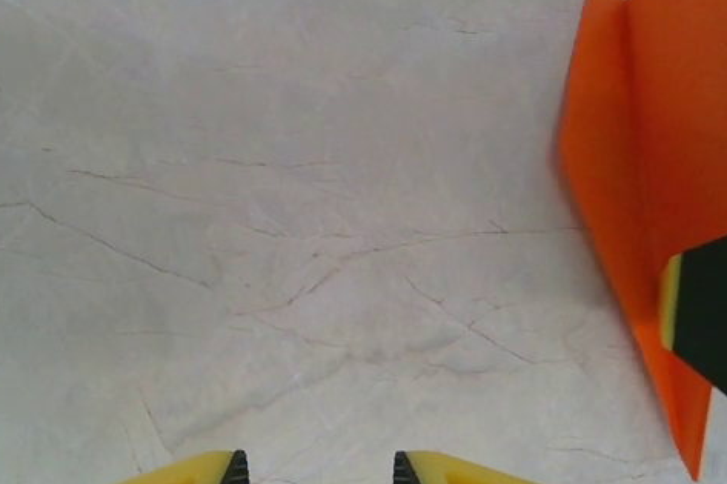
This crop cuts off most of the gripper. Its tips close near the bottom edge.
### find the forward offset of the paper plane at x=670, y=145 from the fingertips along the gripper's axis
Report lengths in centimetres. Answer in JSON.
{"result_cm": 17.0}

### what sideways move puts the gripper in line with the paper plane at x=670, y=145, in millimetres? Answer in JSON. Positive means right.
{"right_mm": 144}

